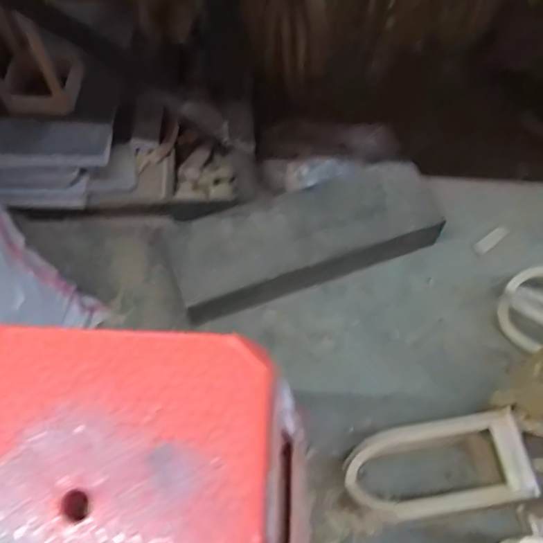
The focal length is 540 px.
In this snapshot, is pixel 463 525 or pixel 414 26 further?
pixel 414 26

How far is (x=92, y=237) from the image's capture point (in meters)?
1.121

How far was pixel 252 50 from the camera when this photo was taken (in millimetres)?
1195

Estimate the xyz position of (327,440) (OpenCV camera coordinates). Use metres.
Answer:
(0.095, 0.288, 0.912)

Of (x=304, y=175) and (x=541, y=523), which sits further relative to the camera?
(x=304, y=175)

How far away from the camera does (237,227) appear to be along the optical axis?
96.9cm

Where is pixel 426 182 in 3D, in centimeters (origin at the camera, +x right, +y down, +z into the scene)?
(31.7, -18.2, 109.9)

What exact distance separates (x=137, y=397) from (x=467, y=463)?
0.640m

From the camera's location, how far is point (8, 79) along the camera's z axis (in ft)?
3.268

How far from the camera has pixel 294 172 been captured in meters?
1.078

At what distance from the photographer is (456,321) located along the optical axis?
3.240ft

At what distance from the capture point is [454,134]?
1138 mm

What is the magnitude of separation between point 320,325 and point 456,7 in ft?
2.705

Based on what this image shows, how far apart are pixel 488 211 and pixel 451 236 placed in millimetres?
100

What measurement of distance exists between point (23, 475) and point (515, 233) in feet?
3.159

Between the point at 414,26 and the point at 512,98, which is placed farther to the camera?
the point at 414,26

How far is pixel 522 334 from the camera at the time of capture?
38.03 inches

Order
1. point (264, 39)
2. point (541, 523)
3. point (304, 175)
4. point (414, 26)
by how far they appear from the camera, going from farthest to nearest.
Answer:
point (414, 26)
point (264, 39)
point (304, 175)
point (541, 523)

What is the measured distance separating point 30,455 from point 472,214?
3.034 ft

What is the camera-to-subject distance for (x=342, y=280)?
1.010m

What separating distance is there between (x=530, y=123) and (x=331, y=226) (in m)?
0.501

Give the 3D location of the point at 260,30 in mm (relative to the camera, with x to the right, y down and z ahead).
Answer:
(-23, -525, 1166)

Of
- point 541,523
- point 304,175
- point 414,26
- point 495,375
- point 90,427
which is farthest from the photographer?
point 414,26
